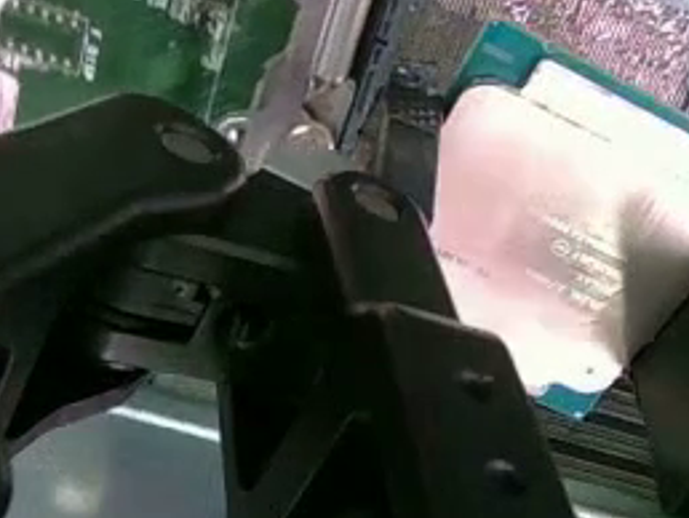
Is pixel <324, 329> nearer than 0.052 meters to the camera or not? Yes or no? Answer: No
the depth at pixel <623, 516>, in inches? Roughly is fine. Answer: About 9 inches
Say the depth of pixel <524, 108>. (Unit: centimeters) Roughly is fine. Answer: About 14 centimeters
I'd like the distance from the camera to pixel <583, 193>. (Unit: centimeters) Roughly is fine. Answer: About 14 centimeters
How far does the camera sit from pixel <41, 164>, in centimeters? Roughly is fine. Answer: About 10 centimeters
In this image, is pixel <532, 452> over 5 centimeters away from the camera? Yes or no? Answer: Yes
